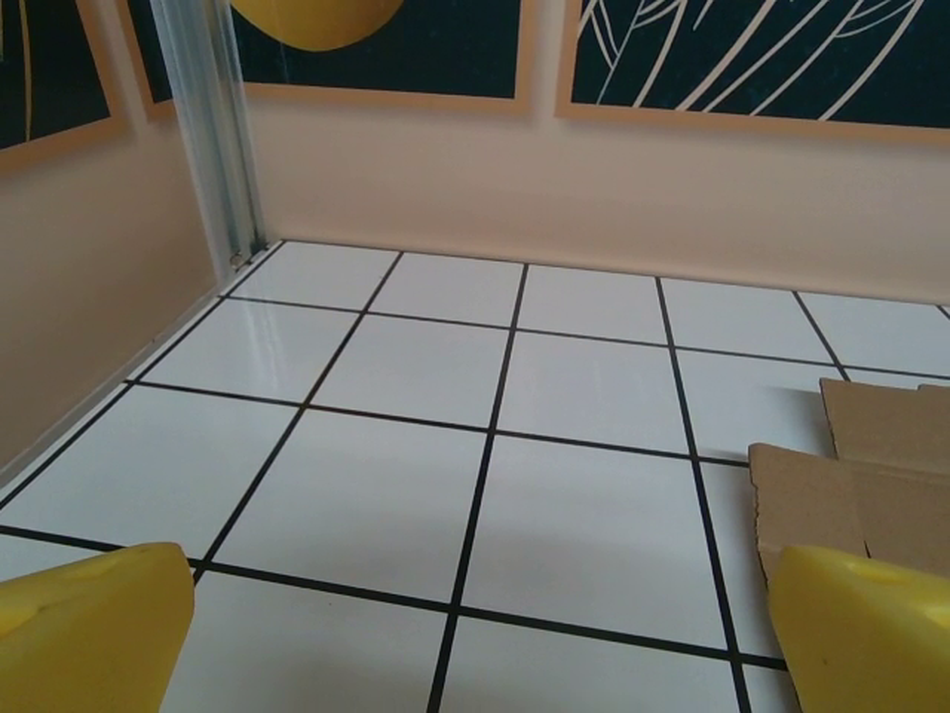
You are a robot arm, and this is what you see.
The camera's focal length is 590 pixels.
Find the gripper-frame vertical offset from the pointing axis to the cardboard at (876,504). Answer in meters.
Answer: 0.10 down
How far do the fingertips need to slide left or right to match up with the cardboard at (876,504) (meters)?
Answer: 0.18 to the right
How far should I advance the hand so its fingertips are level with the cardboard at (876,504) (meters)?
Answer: 0.13
